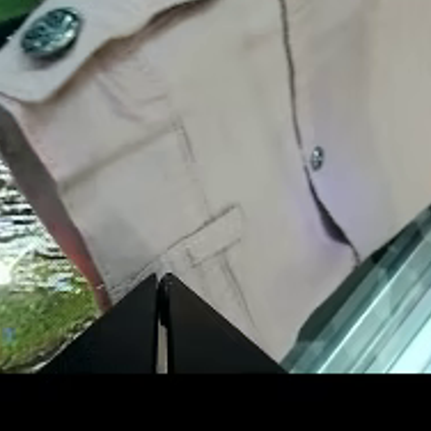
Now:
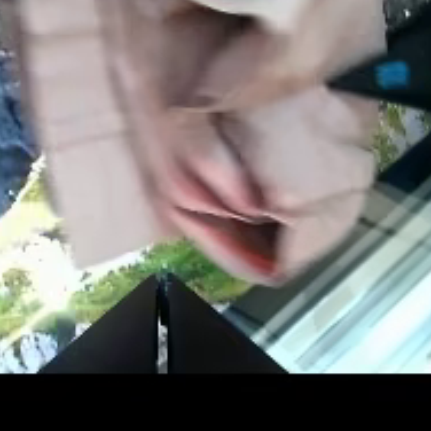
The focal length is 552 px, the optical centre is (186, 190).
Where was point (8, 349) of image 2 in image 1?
out of view
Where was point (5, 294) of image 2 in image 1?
out of view
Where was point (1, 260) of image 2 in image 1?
out of view
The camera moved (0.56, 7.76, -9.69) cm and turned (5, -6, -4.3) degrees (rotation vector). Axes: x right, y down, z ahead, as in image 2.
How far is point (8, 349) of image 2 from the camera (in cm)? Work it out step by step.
In image 1: out of view, so can't triangulate
Estimated depth ≈ 31.4 cm
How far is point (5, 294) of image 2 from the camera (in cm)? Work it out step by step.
In image 1: out of view, so can't triangulate
Estimated depth ≈ 30.7 cm
